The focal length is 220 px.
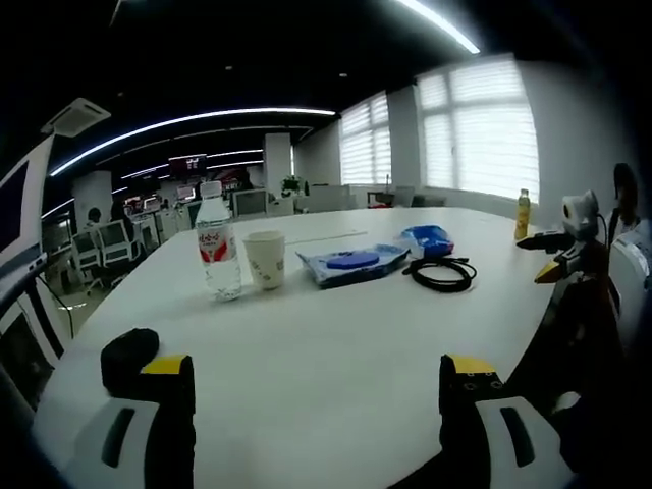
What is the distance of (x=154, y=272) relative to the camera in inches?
16.90

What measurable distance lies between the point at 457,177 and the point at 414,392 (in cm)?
277.0

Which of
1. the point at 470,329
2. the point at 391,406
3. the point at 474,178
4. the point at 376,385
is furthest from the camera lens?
the point at 474,178

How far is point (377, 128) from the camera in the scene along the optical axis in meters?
3.396

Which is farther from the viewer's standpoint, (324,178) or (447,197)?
(324,178)

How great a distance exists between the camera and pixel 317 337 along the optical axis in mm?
226

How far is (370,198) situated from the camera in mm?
3384

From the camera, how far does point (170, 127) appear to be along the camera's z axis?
3.220 meters

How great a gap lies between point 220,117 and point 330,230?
4.879 metres

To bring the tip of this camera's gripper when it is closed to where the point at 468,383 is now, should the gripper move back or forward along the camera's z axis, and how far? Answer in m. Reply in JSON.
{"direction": "back", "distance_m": 0.059}

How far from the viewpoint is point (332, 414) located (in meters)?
0.134

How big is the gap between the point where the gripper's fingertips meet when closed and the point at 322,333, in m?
0.114

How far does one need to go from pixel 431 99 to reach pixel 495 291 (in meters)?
3.134

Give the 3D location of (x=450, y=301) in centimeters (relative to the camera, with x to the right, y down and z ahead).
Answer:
(19.1, 6.2, 27.2)

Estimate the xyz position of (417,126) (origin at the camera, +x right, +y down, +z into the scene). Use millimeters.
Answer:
(1395, -1916, 2472)

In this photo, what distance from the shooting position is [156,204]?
2.733 meters

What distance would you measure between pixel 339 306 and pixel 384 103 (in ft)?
13.412

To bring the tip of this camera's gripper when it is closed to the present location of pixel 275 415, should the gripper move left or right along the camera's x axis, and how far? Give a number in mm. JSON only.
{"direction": "left", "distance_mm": 32}

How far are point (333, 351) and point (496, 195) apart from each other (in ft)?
8.144

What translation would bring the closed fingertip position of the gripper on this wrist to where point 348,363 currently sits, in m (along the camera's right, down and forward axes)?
(0.029, 0.048, 0.063)

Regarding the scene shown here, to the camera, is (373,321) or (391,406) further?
(373,321)

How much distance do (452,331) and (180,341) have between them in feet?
1.066

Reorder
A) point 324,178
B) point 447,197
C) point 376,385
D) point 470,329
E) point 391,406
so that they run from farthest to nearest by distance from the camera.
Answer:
point 324,178 > point 447,197 > point 470,329 > point 376,385 > point 391,406

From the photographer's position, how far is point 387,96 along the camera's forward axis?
283.4 centimetres

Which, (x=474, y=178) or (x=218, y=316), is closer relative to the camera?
(x=218, y=316)

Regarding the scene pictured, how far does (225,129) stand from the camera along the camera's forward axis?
14.286 feet

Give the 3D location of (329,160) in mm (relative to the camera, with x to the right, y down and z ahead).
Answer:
(225, -2570, 5222)
